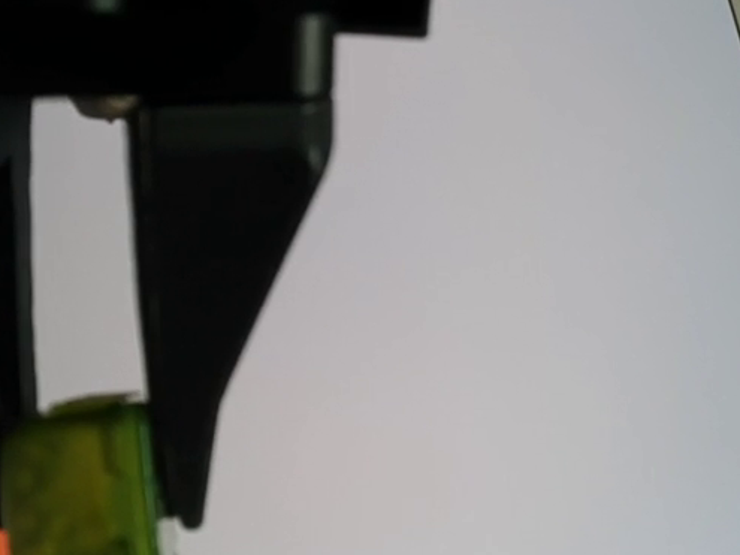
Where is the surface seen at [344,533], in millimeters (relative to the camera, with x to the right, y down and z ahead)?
(-23, 235, 685)

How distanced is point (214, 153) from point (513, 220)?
2.348ft

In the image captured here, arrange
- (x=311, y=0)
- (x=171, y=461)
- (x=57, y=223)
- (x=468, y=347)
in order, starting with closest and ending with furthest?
1. (x=311, y=0)
2. (x=171, y=461)
3. (x=57, y=223)
4. (x=468, y=347)

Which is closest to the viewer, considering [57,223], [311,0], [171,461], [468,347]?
[311,0]

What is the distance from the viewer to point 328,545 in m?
0.680

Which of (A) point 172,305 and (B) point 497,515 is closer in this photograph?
(A) point 172,305

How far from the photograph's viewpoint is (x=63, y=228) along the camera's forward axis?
26.59 inches

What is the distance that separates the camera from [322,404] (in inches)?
27.57

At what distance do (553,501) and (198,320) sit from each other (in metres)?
0.707

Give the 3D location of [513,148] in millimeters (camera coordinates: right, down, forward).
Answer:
(150, -134, 785)

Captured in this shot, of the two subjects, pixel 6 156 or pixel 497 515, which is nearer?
pixel 6 156

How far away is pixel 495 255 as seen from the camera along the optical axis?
2.499 feet

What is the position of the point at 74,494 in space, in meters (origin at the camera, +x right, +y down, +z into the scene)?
(-0.041, 0.030, 0.100)

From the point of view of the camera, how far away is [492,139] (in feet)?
2.564

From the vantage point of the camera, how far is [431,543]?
0.700 metres

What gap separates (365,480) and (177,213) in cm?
64.7

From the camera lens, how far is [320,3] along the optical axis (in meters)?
0.080

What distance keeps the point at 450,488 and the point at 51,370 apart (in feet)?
1.263

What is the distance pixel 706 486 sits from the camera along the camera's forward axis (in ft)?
2.544

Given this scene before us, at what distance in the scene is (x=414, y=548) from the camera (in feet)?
2.283

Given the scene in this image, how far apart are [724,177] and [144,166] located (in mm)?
896
